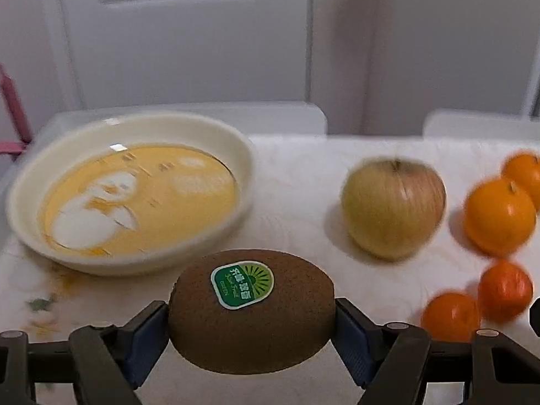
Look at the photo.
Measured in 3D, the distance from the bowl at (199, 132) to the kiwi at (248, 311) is 273 mm.
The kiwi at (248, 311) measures 53 mm across.
